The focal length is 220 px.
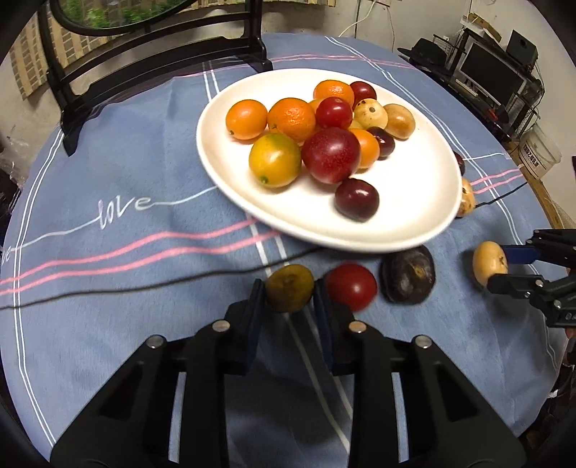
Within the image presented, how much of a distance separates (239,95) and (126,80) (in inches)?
9.11

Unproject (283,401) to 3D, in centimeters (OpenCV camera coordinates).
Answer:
(-0.2, 10.5, 10.4)

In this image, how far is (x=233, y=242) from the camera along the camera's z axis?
0.496 feet

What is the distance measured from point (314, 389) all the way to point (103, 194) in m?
0.239

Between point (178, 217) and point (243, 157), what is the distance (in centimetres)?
7.3

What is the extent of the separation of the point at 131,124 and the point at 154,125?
4.9 centimetres

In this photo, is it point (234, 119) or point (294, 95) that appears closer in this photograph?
point (234, 119)

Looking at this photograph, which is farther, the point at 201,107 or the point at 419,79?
the point at 419,79

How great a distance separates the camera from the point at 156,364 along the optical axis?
52 mm

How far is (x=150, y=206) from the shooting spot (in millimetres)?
152

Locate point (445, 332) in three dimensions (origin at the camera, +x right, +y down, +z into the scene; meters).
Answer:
(0.125, 0.082, 0.128)

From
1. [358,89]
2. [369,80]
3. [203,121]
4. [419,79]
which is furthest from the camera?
[419,79]

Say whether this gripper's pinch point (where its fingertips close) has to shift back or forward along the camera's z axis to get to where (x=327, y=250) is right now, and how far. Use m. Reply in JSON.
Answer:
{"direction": "forward", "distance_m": 0.023}

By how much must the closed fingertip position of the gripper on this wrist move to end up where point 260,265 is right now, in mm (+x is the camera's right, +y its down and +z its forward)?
(-18, -10, 16)

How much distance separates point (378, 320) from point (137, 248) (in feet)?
0.596

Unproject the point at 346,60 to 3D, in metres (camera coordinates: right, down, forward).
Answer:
(0.113, -0.322, 0.324)

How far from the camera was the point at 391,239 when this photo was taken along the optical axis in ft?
0.423

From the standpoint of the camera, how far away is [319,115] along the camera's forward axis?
0.514ft

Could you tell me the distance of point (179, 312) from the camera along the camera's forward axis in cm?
12.4

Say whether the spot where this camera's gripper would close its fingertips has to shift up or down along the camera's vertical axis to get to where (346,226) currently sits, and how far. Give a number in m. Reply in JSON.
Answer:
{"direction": "up", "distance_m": 0.036}

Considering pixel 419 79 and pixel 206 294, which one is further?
pixel 419 79

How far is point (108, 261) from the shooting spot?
0.131 meters

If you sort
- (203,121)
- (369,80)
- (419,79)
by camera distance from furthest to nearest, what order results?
(419,79), (369,80), (203,121)

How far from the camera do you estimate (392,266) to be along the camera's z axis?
0.135 meters

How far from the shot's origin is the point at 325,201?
16.6 centimetres

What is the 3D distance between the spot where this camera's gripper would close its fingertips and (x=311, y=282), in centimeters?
1.9

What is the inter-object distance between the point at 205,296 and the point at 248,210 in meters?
0.062
